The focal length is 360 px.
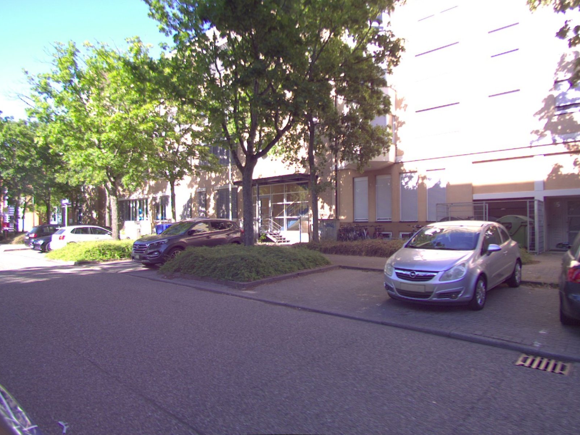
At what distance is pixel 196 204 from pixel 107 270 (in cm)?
1783

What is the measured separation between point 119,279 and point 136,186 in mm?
18025

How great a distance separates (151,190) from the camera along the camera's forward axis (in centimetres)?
3529

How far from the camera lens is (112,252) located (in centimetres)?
1554

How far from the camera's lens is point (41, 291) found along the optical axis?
8380mm

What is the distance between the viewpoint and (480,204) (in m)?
16.3

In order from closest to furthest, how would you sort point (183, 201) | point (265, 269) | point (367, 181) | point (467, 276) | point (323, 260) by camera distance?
point (467, 276) < point (265, 269) < point (323, 260) < point (367, 181) < point (183, 201)

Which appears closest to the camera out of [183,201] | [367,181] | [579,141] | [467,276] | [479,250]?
[467,276]

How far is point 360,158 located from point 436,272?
9.77m

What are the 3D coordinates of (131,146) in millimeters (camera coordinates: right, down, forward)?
(-7577, -3263, 17167)

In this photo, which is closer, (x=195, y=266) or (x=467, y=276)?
(x=467, y=276)

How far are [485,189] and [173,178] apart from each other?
17.7 m

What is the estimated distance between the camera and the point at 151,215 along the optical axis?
35228 mm

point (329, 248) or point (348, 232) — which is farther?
point (348, 232)

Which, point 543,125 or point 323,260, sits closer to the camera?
point 323,260

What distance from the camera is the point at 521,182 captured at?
49.7 feet

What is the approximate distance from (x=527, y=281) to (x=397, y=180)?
10.9 m

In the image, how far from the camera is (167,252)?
1182cm

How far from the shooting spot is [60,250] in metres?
17.9

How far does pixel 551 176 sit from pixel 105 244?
18.9m

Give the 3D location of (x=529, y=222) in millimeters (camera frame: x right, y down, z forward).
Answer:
(8885, 161, 13468)

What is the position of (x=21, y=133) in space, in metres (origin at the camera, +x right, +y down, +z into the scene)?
(-21.90, -6.69, 29.35)

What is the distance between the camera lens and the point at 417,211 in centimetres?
1799
